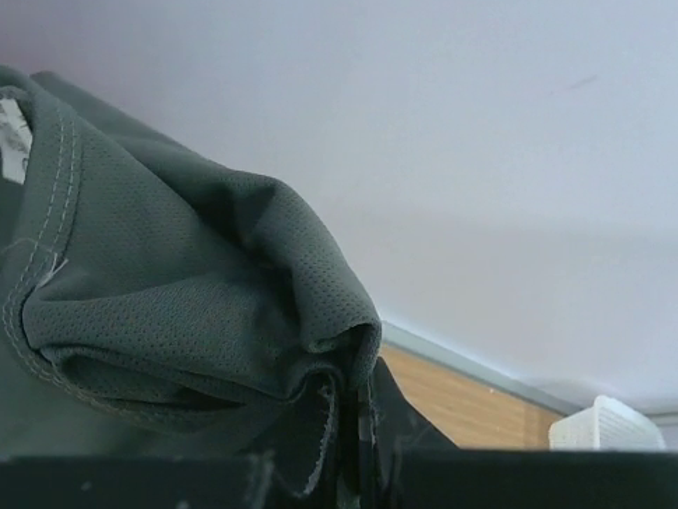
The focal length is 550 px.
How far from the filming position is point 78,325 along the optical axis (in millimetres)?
139

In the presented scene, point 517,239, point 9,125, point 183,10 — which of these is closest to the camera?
point 9,125

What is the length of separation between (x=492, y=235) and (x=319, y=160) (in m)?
0.17

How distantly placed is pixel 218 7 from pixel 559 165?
250 millimetres

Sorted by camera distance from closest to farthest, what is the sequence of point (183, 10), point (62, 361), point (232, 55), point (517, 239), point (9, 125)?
point (62, 361) < point (9, 125) < point (183, 10) < point (232, 55) < point (517, 239)

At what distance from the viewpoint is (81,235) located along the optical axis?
156mm

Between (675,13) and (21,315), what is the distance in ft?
1.05

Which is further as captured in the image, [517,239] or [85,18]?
[517,239]

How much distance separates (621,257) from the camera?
0.50 meters

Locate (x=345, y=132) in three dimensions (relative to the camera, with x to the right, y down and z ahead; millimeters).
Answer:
(5, -84, 387)

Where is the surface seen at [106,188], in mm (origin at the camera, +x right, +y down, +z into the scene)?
(-66, -19, 162)

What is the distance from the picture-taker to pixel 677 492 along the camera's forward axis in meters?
0.03

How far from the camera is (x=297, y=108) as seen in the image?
0.37 m

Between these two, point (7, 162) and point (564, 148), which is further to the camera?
point (564, 148)

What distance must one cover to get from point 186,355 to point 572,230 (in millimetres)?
409

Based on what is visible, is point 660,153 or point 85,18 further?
point 660,153

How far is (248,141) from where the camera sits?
410 millimetres

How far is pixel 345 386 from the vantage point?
0.11 meters

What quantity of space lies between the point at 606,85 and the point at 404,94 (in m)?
0.12

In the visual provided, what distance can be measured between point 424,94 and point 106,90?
209 millimetres

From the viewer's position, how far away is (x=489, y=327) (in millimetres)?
682

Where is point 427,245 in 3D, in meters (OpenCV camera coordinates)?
(0.083, -0.008, 0.516)

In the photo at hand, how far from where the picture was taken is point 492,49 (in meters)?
0.31
